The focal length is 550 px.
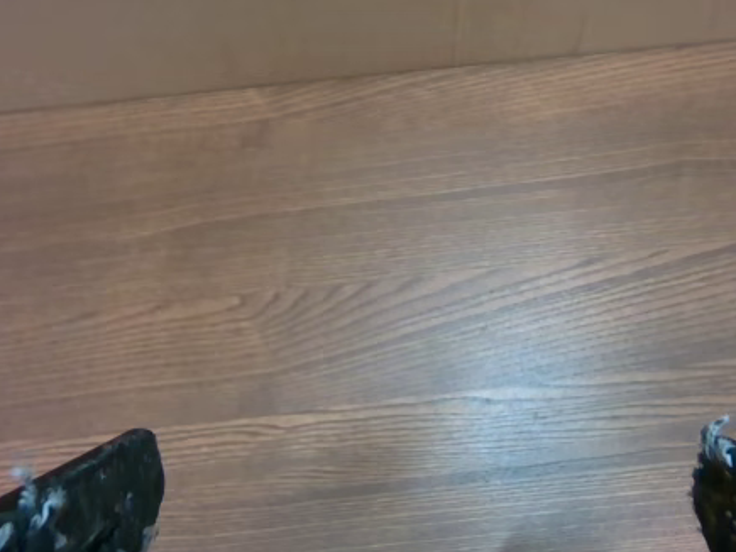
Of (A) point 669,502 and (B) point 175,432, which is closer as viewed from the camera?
(A) point 669,502

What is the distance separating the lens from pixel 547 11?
567 mm

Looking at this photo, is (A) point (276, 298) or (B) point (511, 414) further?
(A) point (276, 298)

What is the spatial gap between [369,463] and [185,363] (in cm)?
20.7

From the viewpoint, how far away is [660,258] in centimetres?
53.9

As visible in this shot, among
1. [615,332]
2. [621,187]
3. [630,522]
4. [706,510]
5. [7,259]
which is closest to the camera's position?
[706,510]

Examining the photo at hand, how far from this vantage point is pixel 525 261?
556mm

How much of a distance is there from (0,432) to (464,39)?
616 mm

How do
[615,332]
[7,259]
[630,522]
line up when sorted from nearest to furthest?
[630,522]
[615,332]
[7,259]

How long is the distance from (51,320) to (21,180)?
0.176 meters

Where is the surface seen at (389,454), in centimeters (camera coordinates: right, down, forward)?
(2.2, 16.5, 51.4)

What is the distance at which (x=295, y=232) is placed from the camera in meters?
0.597

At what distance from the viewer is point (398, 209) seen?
0.592m

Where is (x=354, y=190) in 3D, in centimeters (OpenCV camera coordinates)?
(-1.3, -9.3, 60.5)

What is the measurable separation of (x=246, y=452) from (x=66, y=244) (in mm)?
301

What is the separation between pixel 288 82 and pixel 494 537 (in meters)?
0.536

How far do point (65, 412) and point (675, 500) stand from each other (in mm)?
579

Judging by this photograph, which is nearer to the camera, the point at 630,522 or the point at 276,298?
the point at 630,522

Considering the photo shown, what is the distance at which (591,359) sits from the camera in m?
0.516

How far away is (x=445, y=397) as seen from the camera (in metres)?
0.523

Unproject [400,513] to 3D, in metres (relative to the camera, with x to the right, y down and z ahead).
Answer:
(0.030, 0.214, 0.496)

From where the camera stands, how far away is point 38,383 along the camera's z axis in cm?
57.7

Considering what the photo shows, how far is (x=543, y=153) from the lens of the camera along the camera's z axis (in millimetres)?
592
